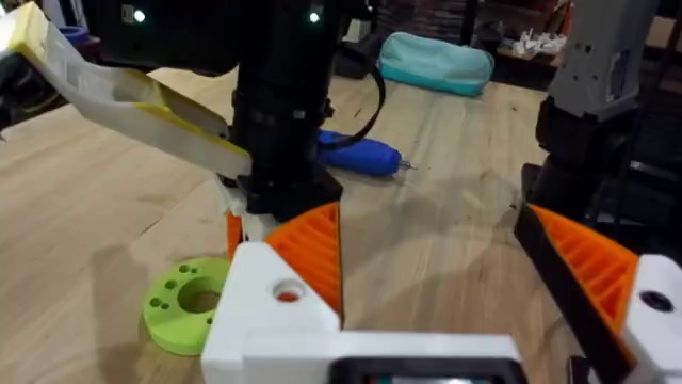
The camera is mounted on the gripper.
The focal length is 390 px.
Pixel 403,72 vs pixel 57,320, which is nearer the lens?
pixel 57,320
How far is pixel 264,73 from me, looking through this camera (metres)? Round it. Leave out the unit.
0.22
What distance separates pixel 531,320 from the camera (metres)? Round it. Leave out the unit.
0.35
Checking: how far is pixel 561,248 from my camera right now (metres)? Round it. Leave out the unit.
0.13
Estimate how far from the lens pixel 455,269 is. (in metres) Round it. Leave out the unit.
0.39
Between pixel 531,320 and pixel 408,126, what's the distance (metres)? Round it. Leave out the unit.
0.39
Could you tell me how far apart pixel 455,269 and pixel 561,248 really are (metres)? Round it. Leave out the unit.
0.27
